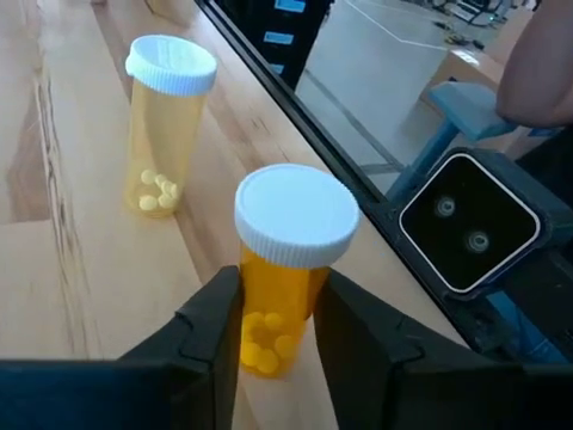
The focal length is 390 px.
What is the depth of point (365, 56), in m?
3.29
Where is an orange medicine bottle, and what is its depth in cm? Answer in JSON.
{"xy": [284, 300], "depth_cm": 8.9}
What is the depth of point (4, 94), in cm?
17.9
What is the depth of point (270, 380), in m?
0.12
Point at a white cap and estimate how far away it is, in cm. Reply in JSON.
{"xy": [296, 215], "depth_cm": 7.9}
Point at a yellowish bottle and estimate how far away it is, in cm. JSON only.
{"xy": [165, 133], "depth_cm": 12.7}
